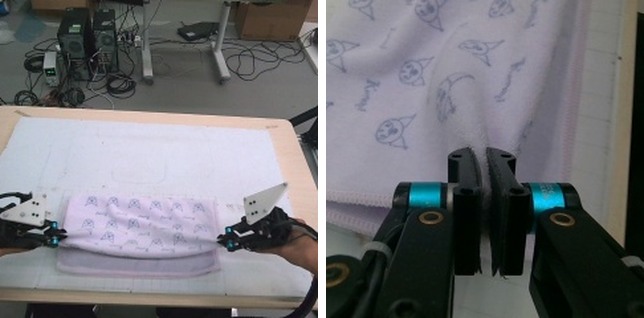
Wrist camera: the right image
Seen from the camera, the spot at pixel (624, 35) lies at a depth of 9.4 in.
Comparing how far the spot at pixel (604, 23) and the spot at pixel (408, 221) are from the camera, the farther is the spot at pixel (604, 23).
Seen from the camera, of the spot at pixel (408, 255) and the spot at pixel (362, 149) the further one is the spot at pixel (362, 149).
